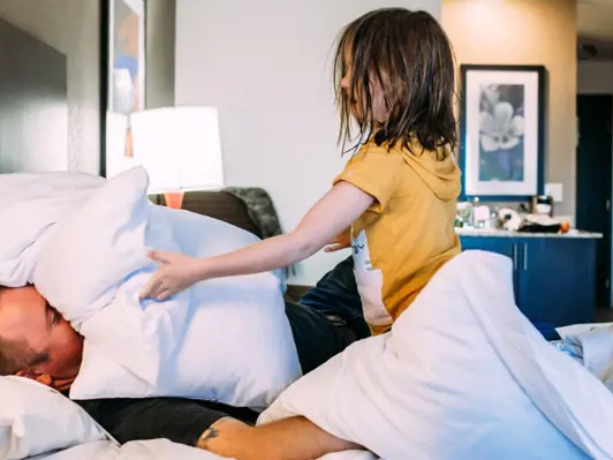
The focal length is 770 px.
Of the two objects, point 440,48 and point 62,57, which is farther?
point 62,57

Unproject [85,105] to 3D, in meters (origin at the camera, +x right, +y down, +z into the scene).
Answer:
(-0.70, -0.39, 2.43)

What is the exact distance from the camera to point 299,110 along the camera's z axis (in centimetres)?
389

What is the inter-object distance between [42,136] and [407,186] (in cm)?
101

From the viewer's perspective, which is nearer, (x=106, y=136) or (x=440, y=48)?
(x=440, y=48)

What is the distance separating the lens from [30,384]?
3.60 ft

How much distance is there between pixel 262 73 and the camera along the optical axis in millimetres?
3900

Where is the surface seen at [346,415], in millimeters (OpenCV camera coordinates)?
(55, 255, 1061)

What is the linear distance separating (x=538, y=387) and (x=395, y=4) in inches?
125

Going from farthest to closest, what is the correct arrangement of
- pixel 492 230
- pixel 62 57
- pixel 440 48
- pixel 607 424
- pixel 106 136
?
pixel 492 230
pixel 106 136
pixel 62 57
pixel 440 48
pixel 607 424

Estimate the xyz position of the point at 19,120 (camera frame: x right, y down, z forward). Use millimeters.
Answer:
(-677, -258, 1797)

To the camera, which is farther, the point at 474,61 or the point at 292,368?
the point at 474,61

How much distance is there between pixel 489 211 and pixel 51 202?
4158 millimetres

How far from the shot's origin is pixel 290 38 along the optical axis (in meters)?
3.90

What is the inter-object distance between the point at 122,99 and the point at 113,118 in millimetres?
156

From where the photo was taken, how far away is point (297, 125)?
3.90 m

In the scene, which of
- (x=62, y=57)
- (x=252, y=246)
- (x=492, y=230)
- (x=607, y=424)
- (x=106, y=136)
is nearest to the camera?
(x=607, y=424)

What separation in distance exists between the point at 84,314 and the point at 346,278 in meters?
0.86

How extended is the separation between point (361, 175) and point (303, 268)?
2.53 m

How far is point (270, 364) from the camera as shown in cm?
131

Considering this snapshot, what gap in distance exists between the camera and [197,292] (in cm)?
129

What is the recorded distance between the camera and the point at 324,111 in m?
3.88

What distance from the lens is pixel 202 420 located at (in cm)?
118
